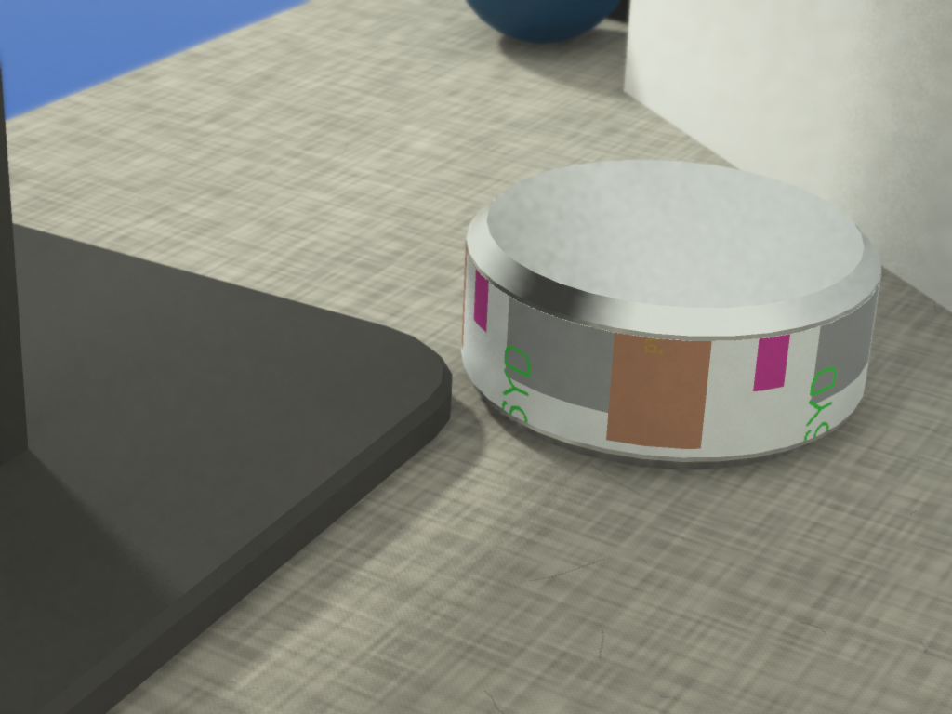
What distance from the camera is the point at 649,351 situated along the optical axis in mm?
375

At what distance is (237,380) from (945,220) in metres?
0.171

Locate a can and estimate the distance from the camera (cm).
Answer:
(668,312), 37.4 cm

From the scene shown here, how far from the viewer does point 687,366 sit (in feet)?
1.233

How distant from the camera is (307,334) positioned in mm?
415

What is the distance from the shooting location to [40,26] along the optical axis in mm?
3459

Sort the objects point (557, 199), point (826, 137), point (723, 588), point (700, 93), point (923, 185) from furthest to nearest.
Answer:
point (700, 93)
point (826, 137)
point (923, 185)
point (557, 199)
point (723, 588)

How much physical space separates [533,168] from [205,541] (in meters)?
0.216

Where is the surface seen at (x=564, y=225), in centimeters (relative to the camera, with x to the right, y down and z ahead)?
(1.8, -2.7, 40.8)

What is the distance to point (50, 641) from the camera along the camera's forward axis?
0.313 meters

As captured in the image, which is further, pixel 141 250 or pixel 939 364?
pixel 141 250

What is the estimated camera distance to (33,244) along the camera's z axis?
45.1 centimetres

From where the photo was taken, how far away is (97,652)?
31.2 cm

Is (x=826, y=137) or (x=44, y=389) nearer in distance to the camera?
(x=44, y=389)

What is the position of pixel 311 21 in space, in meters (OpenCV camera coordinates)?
(-0.053, -0.108, 0.640)

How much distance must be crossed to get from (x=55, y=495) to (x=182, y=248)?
13.3 cm

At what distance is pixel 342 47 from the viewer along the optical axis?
0.618m

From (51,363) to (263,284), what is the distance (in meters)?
0.073
